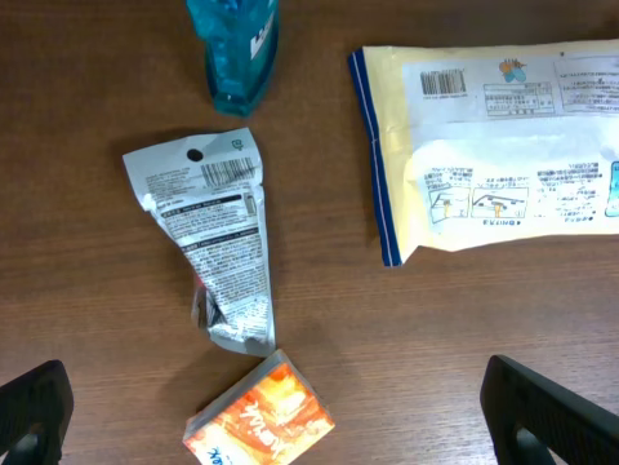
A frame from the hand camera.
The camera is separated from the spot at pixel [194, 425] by 0.240 metres.
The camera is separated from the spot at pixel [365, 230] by 0.276 metres.
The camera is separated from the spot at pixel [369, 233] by 0.276 metres.
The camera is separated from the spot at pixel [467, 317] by 0.286 metres.
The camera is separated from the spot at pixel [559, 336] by 0.296 metres.
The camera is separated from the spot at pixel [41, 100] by 0.246 metres.
